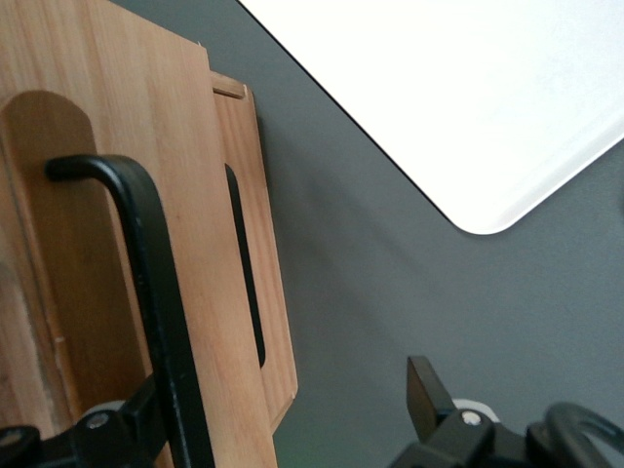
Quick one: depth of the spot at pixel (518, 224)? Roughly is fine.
Roughly 33 cm.

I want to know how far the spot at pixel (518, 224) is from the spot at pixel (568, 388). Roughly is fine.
Roughly 16 cm.

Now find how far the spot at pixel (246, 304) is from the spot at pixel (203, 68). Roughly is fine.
Roughly 13 cm.

